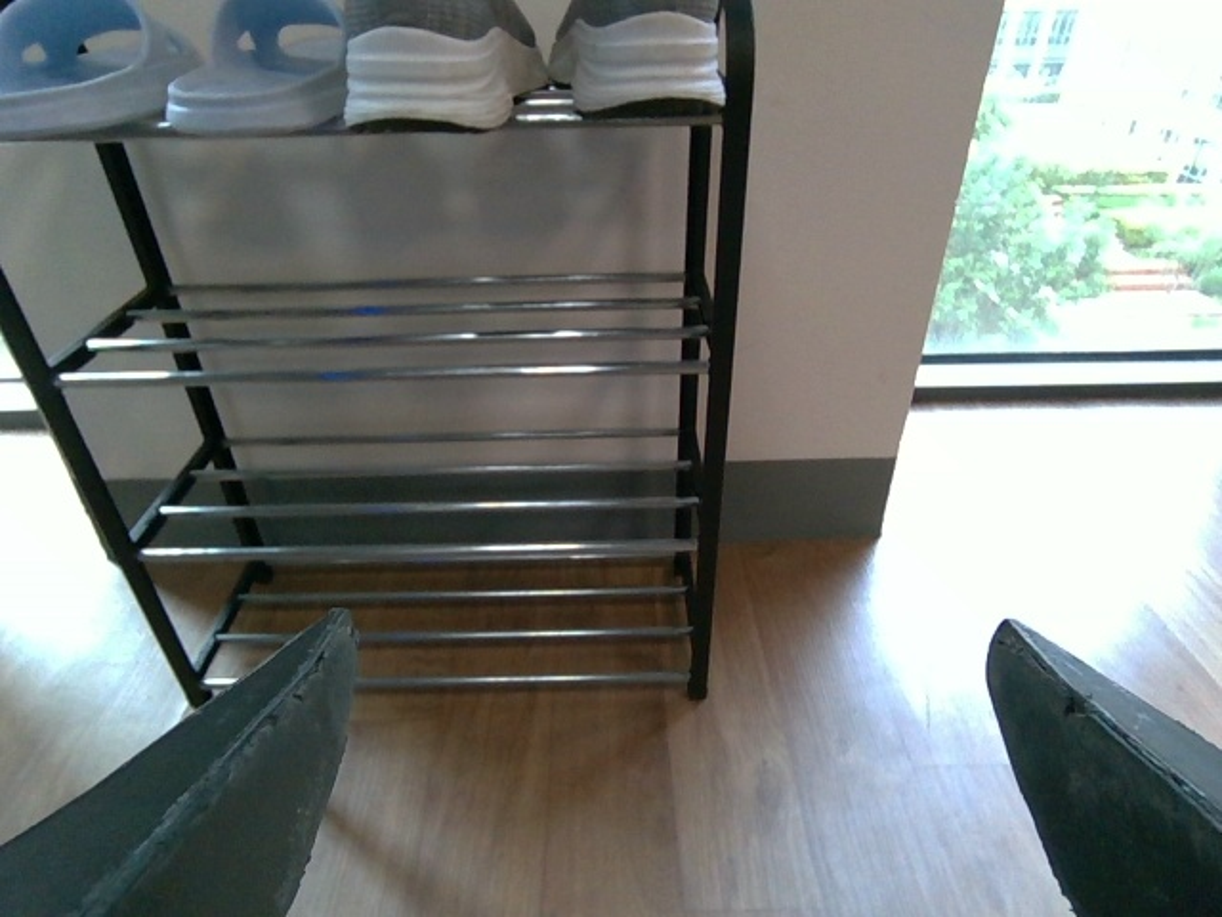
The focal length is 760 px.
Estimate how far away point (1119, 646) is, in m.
0.77
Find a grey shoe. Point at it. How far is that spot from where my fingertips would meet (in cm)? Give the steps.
Where the fingertips would meet: at (671, 638), depth ≈ 10.0 cm
Grey shoe: at (447, 62), depth ≈ 38.3 cm
Ahead = object depth - fingertip depth = 38.3 - 10.0 = 28.3 cm
Right of the fingertips ≈ -9.1 cm
Down from the fingertips ≈ -22.8 cm
Total distance = sqrt(ahead^2 + right^2 + down^2) = sqrt(28.3^2 + (-9.1)^2 + (-22.8)^2) = 37.5 cm
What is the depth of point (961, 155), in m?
0.67
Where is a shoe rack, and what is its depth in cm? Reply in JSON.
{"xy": [642, 587], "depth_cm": 82.7}
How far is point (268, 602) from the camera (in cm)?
81.1
